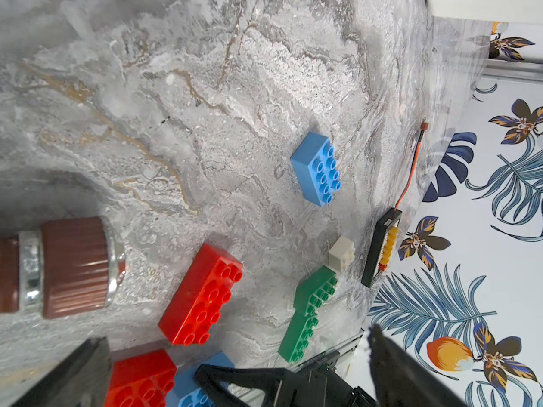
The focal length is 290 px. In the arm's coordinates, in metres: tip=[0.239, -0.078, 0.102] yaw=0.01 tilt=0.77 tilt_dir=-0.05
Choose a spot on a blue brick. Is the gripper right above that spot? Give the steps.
Blue brick: pixel (314, 161)
Spot straight below the gripper: (117, 227)
Error right in the image ≈ 0.155 m
Error up in the image ≈ -0.006 m (measured parallel to the ground, though from here the point appears above the landing spot)
Image right, in the arm's axes = (cos(yaw), sin(yaw)) = (cos(0.01), sin(0.01)) = (1.000, 0.010)
Image up, in the arm's axes = (-sin(yaw), cos(yaw)) = (-0.010, 1.000)
Move = error right · image right + error up · image up = 0.155 · (1.000, 0.010) + (-0.006) · (-0.010, 1.000) = (0.155, -0.004) m
Target = tip + move = (0.239, -0.078) + (0.155, -0.004) = (0.394, -0.082) m
Length of the move = √(0.155² + (-0.004)²) = 0.155 m
Lined up (within 0.02 m)? 0.155 ≥ 0.02, so no
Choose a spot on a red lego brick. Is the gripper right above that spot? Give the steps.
Red lego brick: pixel (216, 271)
Spot straight below the gripper: (117, 227)
Error right in the image ≈ 0.050 m
Error up in the image ≈ -0.051 m
Image right, in the arm's axes = (cos(yaw), sin(yaw)) = (cos(0.01), sin(0.01)) = (1.000, 0.010)
Image up, in the arm's axes = (-sin(yaw), cos(yaw)) = (-0.010, 1.000)
Move = error right · image right + error up · image up = 0.050 · (1.000, 0.010) + (-0.051) · (-0.010, 1.000) = (0.051, -0.050) m
Target = tip + move = (0.239, -0.078) + (0.051, -0.050) = (0.290, -0.128) m
Length of the move = √(0.051² + (-0.050)²) = 0.071 m
Lined up (within 0.02 m)? 0.071 ≥ 0.02, so no
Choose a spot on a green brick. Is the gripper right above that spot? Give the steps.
Green brick: pixel (317, 288)
Spot straight below the gripper: (117, 227)
Error right in the image ≈ 0.204 m
Error up in the image ≈ -0.181 m
Image right, in the arm's axes = (cos(yaw), sin(yaw)) = (cos(0.01), sin(0.01)) = (1.000, 0.010)
Image up, in the arm's axes = (-sin(yaw), cos(yaw)) = (-0.010, 1.000)
Move = error right · image right + error up · image up = 0.204 · (1.000, 0.010) + (-0.181) · (-0.010, 1.000) = (0.206, -0.179) m
Target = tip + move = (0.239, -0.078) + (0.206, -0.179) = (0.445, -0.257) m
Length of the move = √(0.206² + (-0.179)²) = 0.273 m
Lined up (within 0.02 m)? 0.273 ≥ 0.02, so no
